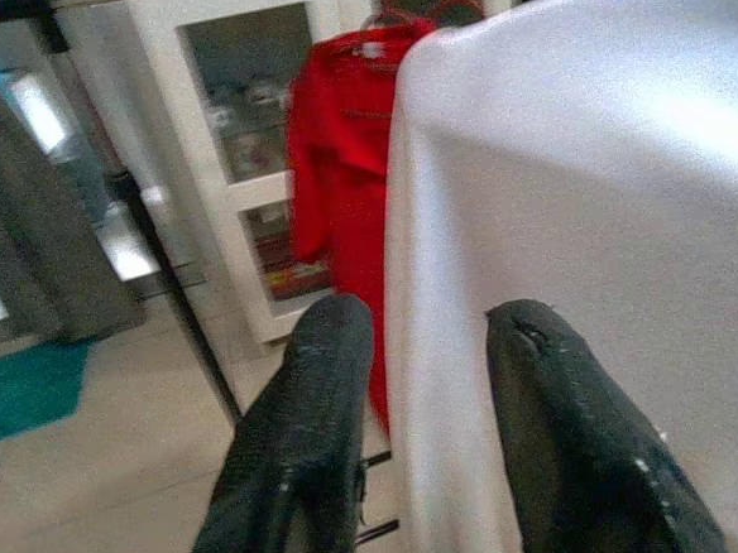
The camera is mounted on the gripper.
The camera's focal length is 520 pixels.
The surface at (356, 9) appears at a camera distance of 36.5 in.
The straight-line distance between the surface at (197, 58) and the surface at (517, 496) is 38.9 in.
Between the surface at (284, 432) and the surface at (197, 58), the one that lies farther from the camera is the surface at (197, 58).
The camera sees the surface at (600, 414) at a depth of 2.4 in.
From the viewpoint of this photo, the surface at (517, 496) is 3.1 in away.
